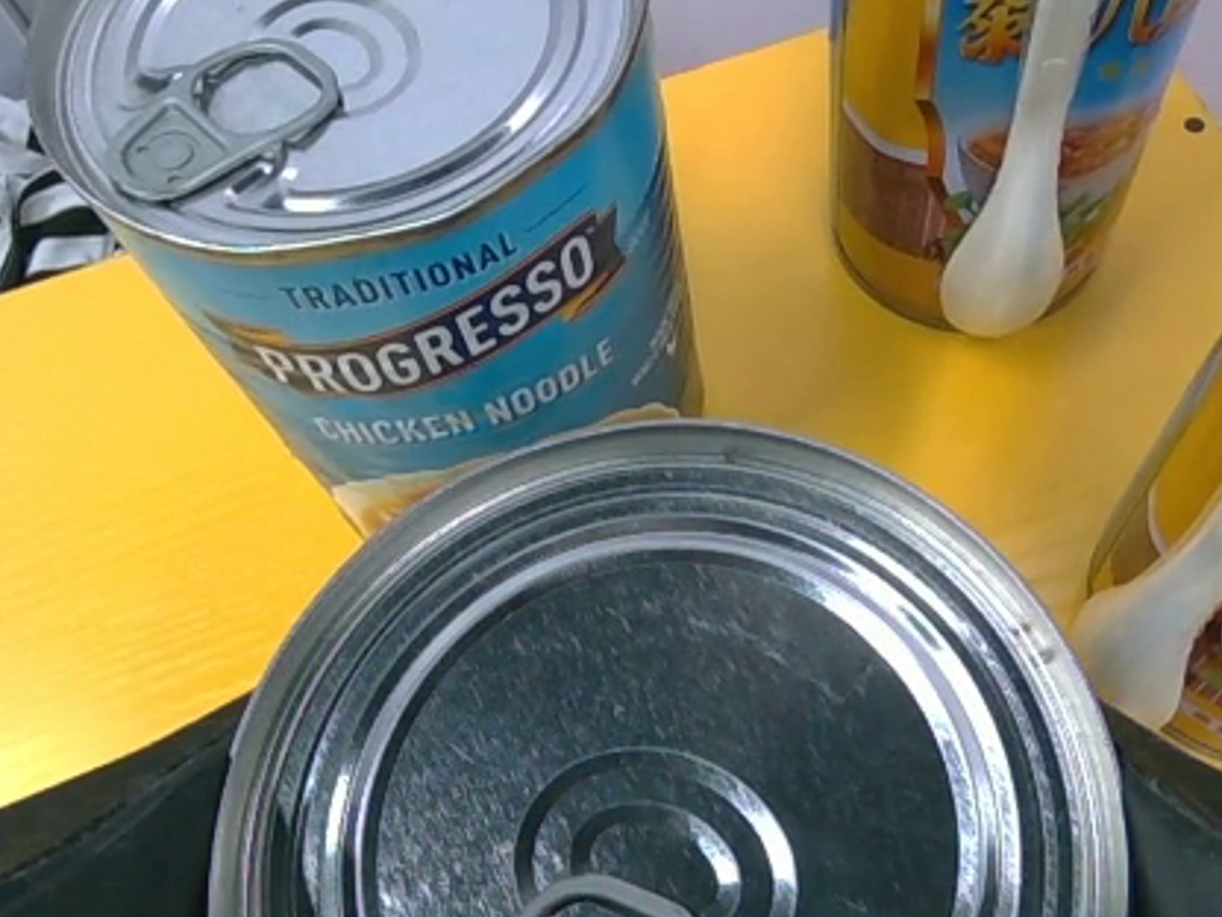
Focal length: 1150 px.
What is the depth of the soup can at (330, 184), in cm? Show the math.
Actual span ≈ 7.6 cm
Edges: (103, 211), (663, 145)
Span in pixels = √((663 - 103)² + (211 - 145)²) = 564 px
Depth = focal length × actual span / span in pixels = 1150 × 7.6 / 564 = 15.5 cm
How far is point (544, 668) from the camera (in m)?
0.11
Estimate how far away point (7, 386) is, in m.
0.27
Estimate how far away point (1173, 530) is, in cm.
17.5
